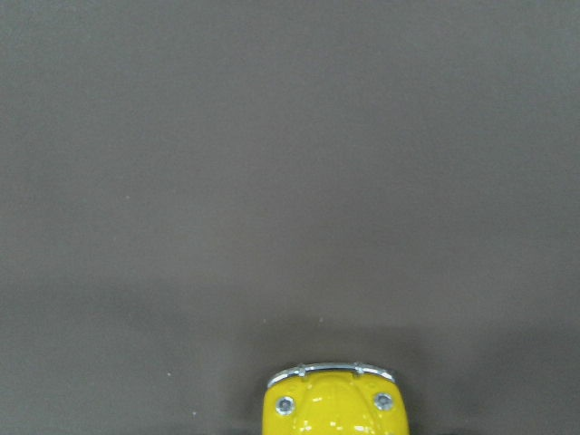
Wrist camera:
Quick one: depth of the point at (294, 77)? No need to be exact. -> 13 cm.
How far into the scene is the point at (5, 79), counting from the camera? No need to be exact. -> Roughly 13 cm from the viewpoint.
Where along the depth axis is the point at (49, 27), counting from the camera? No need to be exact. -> Depth: 13 cm.
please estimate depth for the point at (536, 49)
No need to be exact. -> About 13 cm.
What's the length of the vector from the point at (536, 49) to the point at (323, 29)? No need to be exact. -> Just about 7 cm.
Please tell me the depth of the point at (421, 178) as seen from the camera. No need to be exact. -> 14 cm, roughly.
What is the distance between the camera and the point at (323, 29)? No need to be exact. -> Depth: 13 cm.
